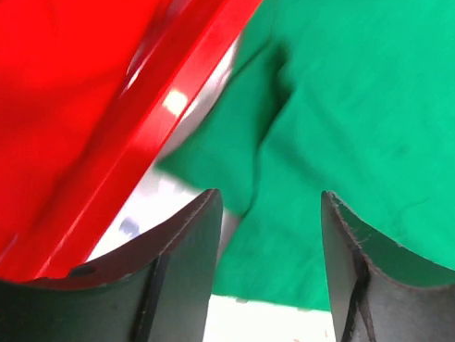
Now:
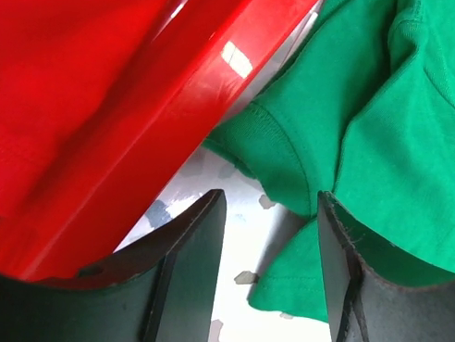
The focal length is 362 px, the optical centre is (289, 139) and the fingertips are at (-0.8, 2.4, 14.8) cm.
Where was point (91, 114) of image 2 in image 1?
[77, 155]
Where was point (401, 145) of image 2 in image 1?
[303, 156]
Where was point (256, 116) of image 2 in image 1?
[196, 144]
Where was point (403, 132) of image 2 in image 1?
[303, 146]
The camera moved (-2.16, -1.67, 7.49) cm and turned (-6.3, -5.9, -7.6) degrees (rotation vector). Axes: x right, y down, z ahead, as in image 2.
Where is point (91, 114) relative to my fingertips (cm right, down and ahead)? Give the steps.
Same point in image 1: (77, 155)
Lens distortion: small
Corrected for the turn = (77, 155) rotated by (6.3, 5.9, 7.6) degrees = (126, 91)
Shift in x = 126 - 91 = 35 px
Pixels from centre = 126 - 289 = -163 px
Depth = (focal length · move right - pixels from centre · move ahead) / shift = (362 · (-2.16) - (-163) · 7.49) / 35 = (-781.92 - (-1220.87)) / 35 = 438.95 / 35 = 12.5 cm
Right of the camera = (x - centre x) · depth / focal length = (91 - 289) · 12.5 / 362 = -6.8 cm
Down from the camera = (y - centre y) · depth / focal length = (114 - 139) · 12.5 / 362 = -0.9 cm
From the fingertips = (right, down, depth) - fingertips = (-6.8, -0.9, 12.5) - (-0.8, 2.4, 14.8) = (-6.0, -3.3, -2.3) cm
Between the fingers? no
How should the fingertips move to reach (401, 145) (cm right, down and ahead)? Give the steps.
Same point in image 1: (303, 156)
Lens distortion: small
Corrected for the turn = (303, 156) rotated by (6.3, 5.9, 7.6) degrees = (341, 120)
Shift in x = 341 - 401 = -60 px
Pixels from centre = 341 - 289 = 52 px
Depth = (focal length · move right - pixels from centre · move ahead) / shift = (362 · (-2.16) - 52 · 7.49) / (-60) = (-781.92 - 389.48) / (-60) = -1171.4 / (-60) = 19.5 cm
Right of the camera = (x - centre x) · depth / focal length = (401 - 289) · 19.5 / 362 = 6.0 cm
Down from the camera = (y - centre y) · depth / focal length = (145 - 139) · 19.5 / 362 = 0.3 cm
From the fingertips = (right, down, depth) - fingertips = (6.0, 0.3, 19.5) - (-0.8, 2.4, 14.8) = (6.8, -2.1, 4.7) cm
Between the fingers? no
